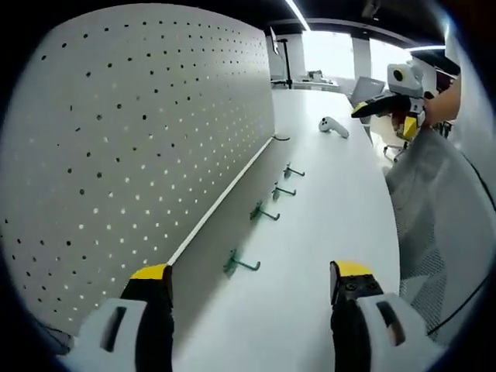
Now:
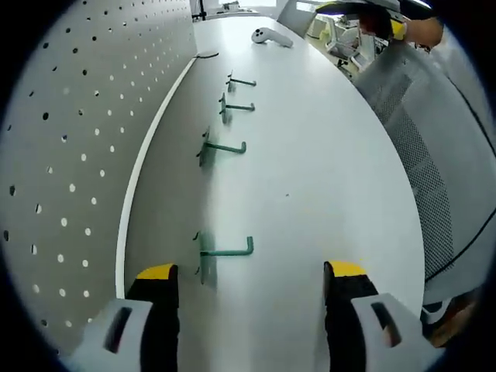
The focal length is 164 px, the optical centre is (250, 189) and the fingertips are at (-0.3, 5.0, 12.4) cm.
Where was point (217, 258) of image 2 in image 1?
[238, 265]
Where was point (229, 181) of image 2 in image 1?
[262, 232]
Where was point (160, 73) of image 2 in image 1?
[235, 144]
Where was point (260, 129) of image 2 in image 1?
[297, 207]
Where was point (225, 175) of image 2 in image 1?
[261, 229]
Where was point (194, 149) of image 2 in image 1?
[250, 209]
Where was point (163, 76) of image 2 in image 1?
[238, 149]
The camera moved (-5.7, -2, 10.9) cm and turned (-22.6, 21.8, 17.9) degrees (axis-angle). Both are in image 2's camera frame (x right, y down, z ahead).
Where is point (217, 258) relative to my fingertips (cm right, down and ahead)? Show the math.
Match in image 1: (238, 265)
Lens distortion: too large to triangulate
Depth by eye: about 12.2 cm
Right of the camera: about -2.6 cm
Down from the camera: about 5.5 cm
Offset = (right, down, depth) - fingertips = (-2.6, 5.5, 12.2) - (-0.3, 5.0, 12.4) = (-2.3, 0.5, -0.2) cm
Between the fingers? maybe
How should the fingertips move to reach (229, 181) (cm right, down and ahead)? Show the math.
Match in image 1: (262, 232)
Lens distortion: small
Corrected for the turn = (262, 232) rotated by (22.6, -21.8, -17.9) degrees = (201, 171)
Shift in x = 201 - 229 = -28 px
Pixels from centre = 201 - 250 = -49 px
Depth = (focal length * move right - pixels from centre * move ahead) / shift = (164 * (-5.7) - (-49) * 10.9) / (-28) = (-934.8 - (-534.1)) / (-28) = -400.7 / (-28) = 14.3 cm
Right of the camera = (x - centre x) * depth / focal length = (229 - 250) * 14.3 / 164 = -1.8 cm
Down from the camera = (y - centre y) * depth / focal length = (181 - 189) * 14.3 / 164 = -0.7 cm
Offset = (right, down, depth) - fingertips = (-1.8, -0.7, 14.3) - (-0.3, 5.0, 12.4) = (-1.5, -5.7, 1.9) cm
Between the fingers? no
